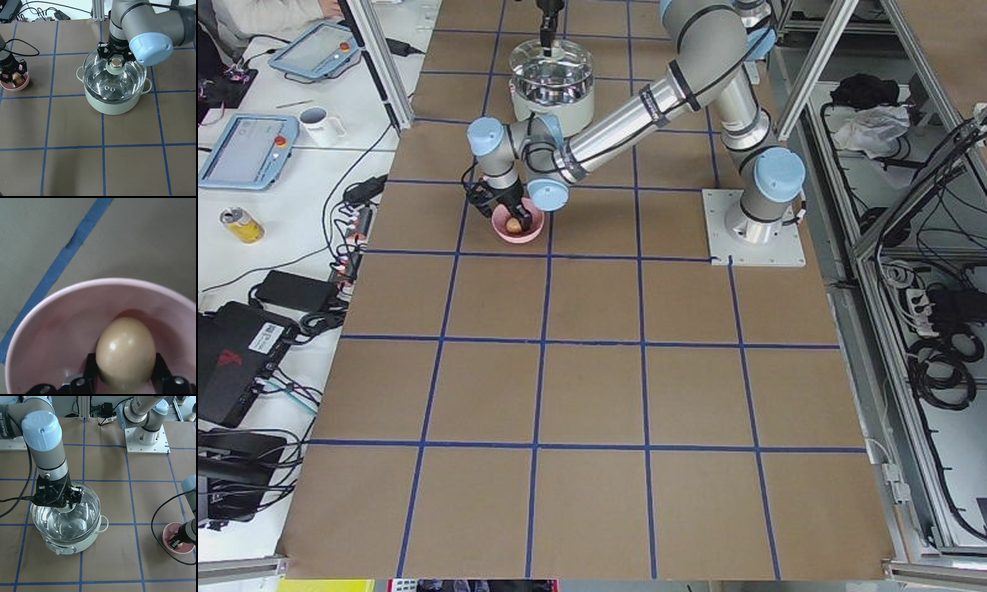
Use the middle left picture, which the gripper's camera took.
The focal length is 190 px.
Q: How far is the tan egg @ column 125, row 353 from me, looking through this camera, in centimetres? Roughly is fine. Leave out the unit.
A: 13
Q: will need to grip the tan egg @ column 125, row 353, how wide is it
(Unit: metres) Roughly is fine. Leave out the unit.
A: 0.04
